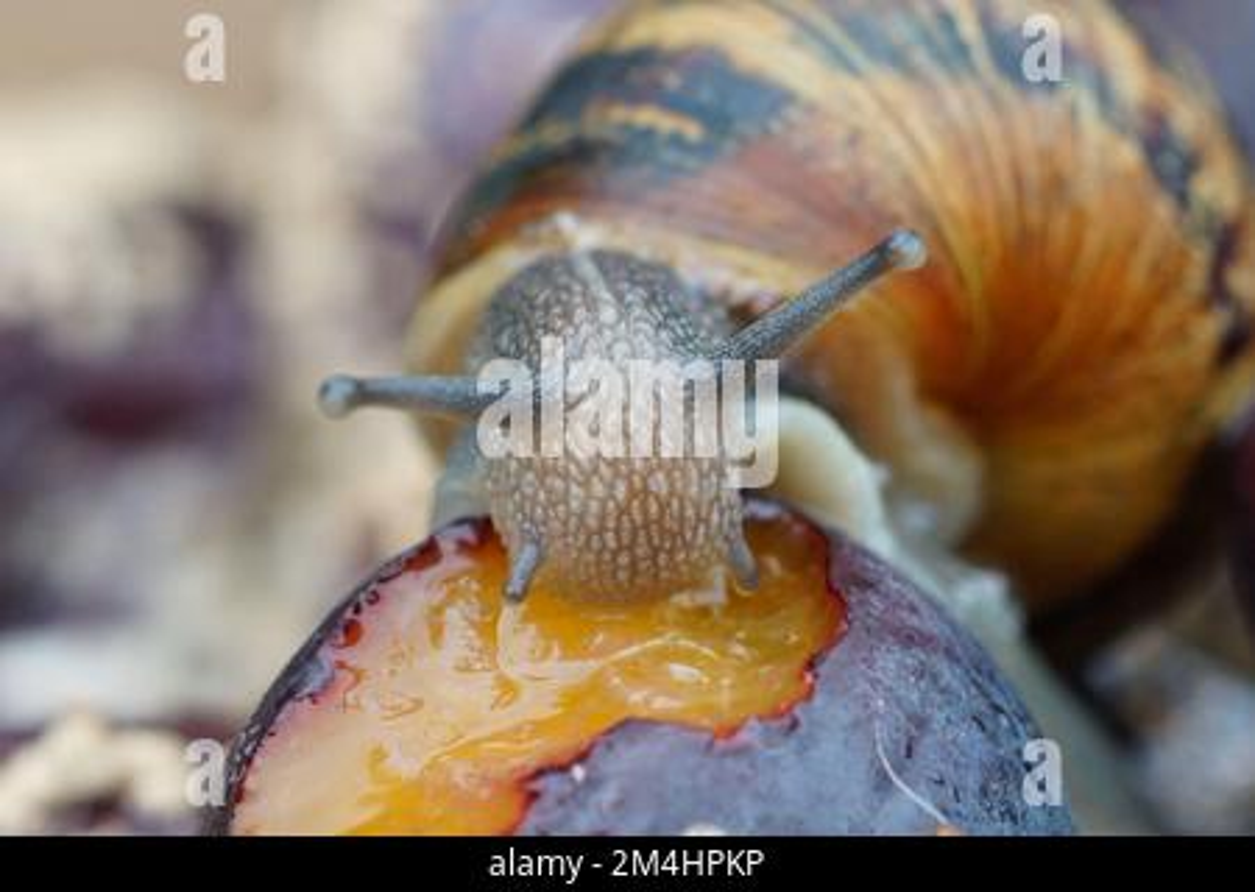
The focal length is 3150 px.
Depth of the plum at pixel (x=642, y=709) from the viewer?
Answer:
I'd estimate 0.116 metres.
